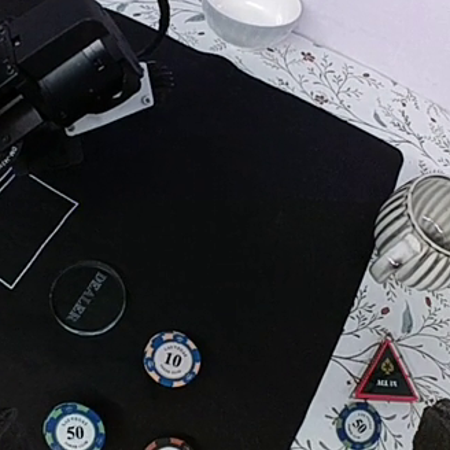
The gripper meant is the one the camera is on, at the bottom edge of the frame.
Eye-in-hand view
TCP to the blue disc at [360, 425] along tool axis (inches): 6.2
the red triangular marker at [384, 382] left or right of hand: right
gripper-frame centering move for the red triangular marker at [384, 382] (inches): right by 5.4 / down by 7.8
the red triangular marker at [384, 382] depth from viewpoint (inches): 13.7
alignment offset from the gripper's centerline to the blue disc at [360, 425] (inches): right by 4.4 / down by 8.5
